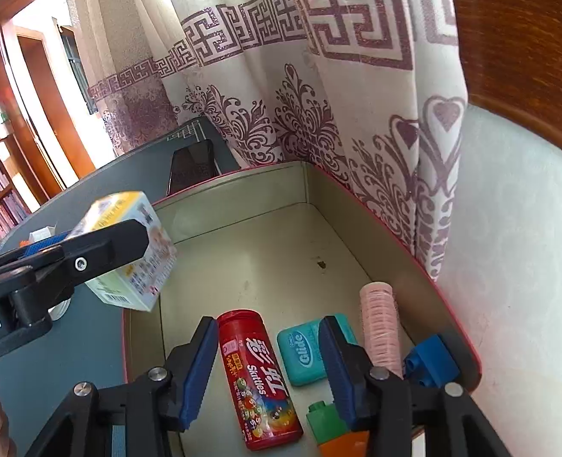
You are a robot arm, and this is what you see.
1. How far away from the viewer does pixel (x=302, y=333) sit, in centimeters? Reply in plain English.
The distance from the camera to pixel (x=302, y=333) is 16.3 cm.
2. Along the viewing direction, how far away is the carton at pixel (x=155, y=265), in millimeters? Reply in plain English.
The camera sees the carton at pixel (x=155, y=265) at a depth of 128 mm.
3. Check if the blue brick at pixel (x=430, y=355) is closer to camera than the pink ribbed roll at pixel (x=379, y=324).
Yes.
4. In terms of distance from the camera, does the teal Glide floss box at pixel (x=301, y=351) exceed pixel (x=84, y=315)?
No.
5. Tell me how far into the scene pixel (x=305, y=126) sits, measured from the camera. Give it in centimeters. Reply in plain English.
The z-distance from the camera to pixel (x=305, y=126) is 22.4 cm.
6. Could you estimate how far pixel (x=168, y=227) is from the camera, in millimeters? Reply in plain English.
Pixel (x=168, y=227) is at a depth of 250 mm.
